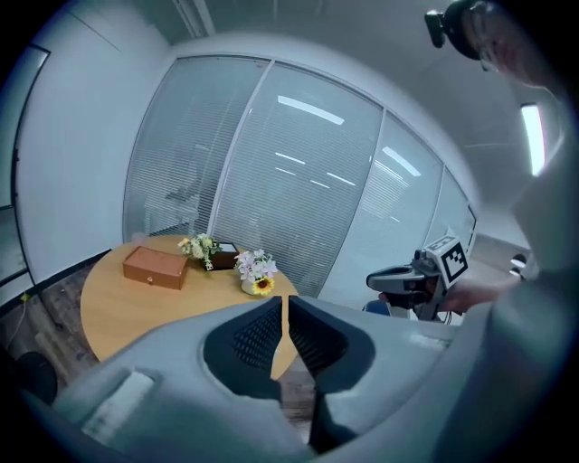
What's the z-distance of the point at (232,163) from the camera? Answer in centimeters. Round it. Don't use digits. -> ninety-six centimetres
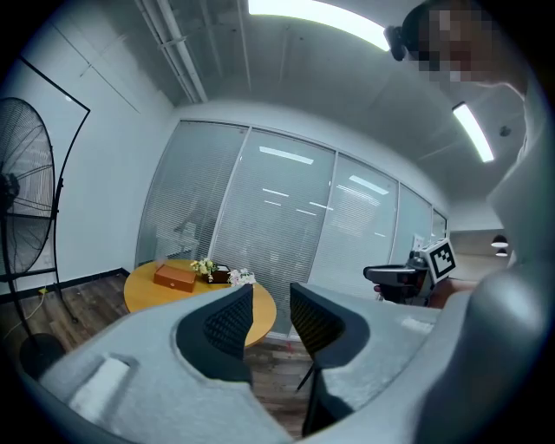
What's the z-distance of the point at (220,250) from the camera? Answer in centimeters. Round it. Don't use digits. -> one hundred thirty-five centimetres
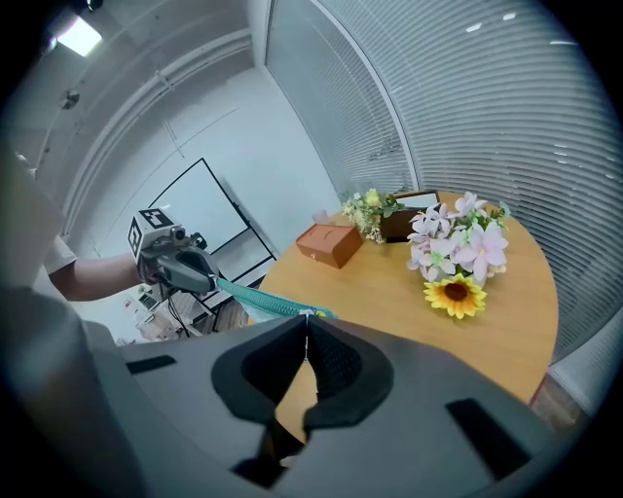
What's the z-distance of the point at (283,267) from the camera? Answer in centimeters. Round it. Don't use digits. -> sixty-eight centimetres
